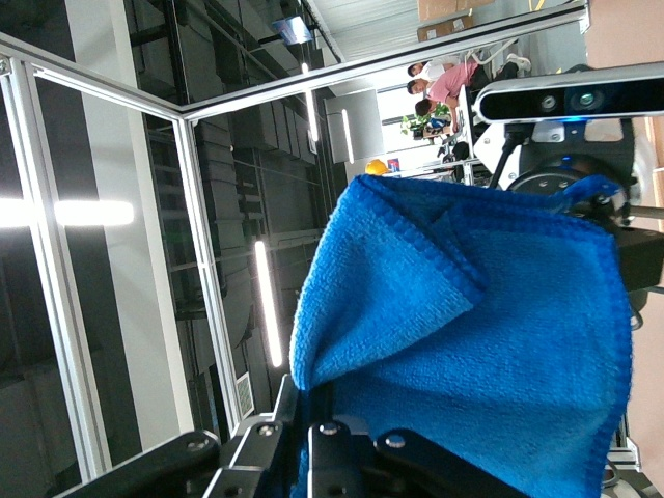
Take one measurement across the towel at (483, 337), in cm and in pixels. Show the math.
Actual span ≈ 12.2 cm
Edge pixels: (293, 337), (630, 337)
Apparent span = 630 - 293 = 337 px
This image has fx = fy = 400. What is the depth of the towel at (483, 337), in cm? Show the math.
Distance from the camera = focal length × actual span / apparent span = 400 × 12.2 / 337 = 14.5 cm
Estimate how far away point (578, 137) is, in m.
0.229
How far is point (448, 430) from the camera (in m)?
0.148
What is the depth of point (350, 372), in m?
0.152
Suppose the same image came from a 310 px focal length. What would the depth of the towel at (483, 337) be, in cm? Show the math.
Distance from the camera = focal length × actual span / apparent span = 310 × 12.2 / 337 = 11.2 cm
